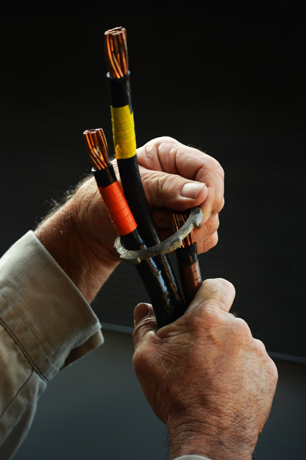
Looking through the camera, the metal clamp is about 40 cm away.
The bundle of copper wire at (x=134, y=183) lies at roughly 42 cm from the camera.
A straight line from the orange tape at (x=118, y=208) to the metal clamp at (x=163, y=244) would be 4 cm long.
The z-distance from the camera to the orange tape at (x=118, y=208) is 41 cm.
The depth of the copper wire at (x=116, y=52) is 36 cm.
Checking the yellow tape wrap at (x=123, y=132) against the surface at (x=283, y=17), the one with less depth is the yellow tape wrap at (x=123, y=132).
The camera is separated from the surface at (x=219, y=285) by 49 cm.
